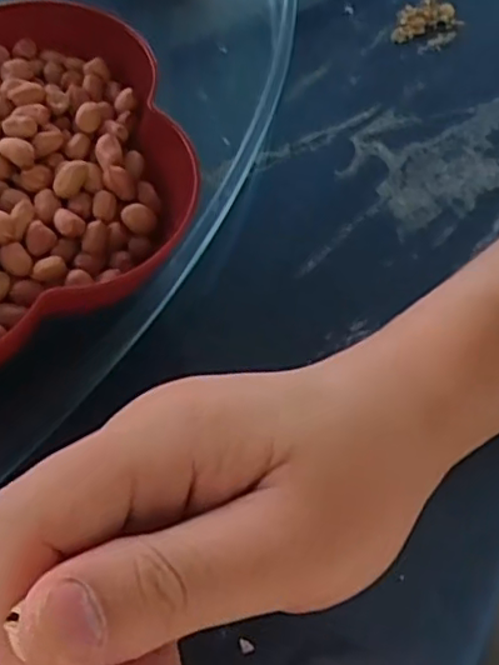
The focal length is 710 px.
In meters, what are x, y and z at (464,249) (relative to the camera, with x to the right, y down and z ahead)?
(0.103, -0.040, 0.350)

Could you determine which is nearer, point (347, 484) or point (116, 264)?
point (347, 484)

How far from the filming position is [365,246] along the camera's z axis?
0.343 meters

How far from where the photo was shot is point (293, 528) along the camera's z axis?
6.43 inches

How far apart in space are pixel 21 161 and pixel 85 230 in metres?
0.037

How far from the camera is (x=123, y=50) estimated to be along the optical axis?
11.68 inches

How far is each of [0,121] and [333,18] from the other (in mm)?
247

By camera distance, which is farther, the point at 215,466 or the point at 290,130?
the point at 290,130

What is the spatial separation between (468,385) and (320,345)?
0.337 feet

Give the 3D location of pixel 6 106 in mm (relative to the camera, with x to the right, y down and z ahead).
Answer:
(-97, -90, 276)

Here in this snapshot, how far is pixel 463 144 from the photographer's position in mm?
386

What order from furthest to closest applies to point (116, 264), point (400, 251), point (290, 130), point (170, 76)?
point (170, 76) → point (290, 130) → point (400, 251) → point (116, 264)

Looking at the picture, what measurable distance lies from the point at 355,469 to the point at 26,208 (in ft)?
0.511

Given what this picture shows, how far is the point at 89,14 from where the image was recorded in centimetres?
29.2

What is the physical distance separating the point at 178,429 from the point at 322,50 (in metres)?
0.306

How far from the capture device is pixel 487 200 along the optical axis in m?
0.368

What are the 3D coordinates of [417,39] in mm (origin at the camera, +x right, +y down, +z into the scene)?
(100, -176, 425)

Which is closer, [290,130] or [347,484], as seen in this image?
[347,484]

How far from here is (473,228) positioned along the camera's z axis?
357mm

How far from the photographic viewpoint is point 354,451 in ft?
0.579

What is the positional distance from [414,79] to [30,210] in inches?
9.79

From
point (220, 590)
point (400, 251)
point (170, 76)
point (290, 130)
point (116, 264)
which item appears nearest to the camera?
point (220, 590)

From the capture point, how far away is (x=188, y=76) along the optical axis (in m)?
0.485
